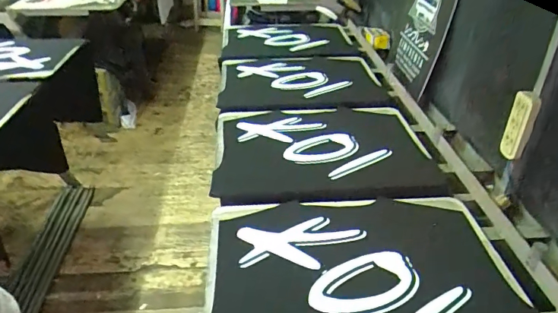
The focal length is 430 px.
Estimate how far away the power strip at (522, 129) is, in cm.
88.3
